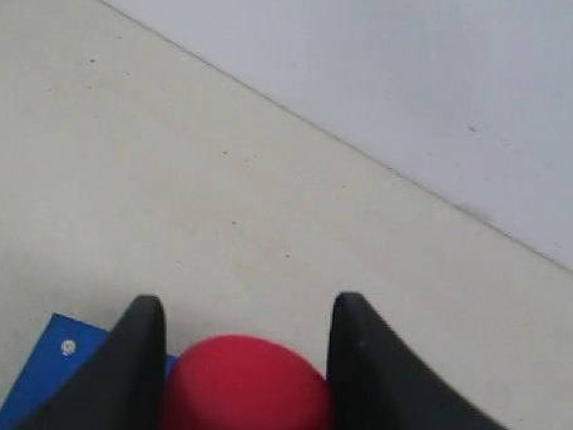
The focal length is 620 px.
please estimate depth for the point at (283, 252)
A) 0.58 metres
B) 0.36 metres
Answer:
B) 0.36 metres
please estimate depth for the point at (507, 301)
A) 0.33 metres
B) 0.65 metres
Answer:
A) 0.33 metres
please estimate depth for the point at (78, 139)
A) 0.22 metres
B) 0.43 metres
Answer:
B) 0.43 metres
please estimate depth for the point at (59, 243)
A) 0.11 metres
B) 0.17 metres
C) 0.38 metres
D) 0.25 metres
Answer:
C) 0.38 metres
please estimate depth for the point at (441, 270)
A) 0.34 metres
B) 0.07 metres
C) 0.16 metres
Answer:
A) 0.34 metres
